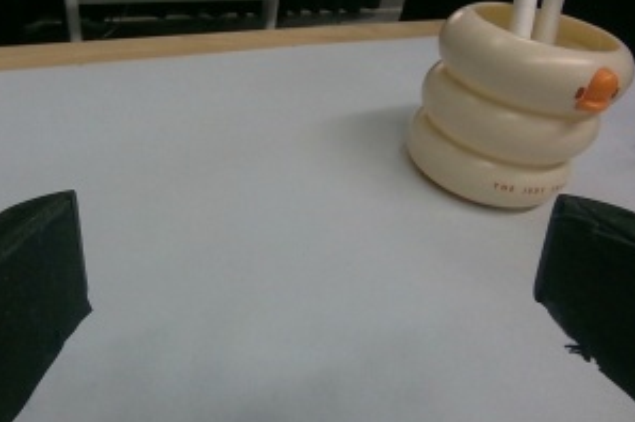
What is the depth value of the holder @ 518,92?
Options: 1782 mm | 463 mm | 908 mm | 236 mm
236 mm
narrower than 46 mm, the holder @ 518,92?
Options: No | Yes
No
